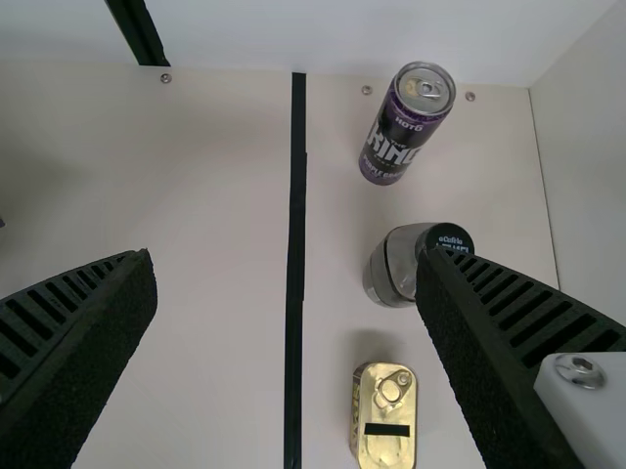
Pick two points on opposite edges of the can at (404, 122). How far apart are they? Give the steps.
True size ~ 5.1 cm
Endpoints: (382, 106), (426, 139)
Apparent size = sqrt((426 - 382)**2 + (139 - 106)**2) = 55 px
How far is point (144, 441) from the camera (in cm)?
37.2
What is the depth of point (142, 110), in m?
0.467
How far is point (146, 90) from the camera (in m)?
0.475
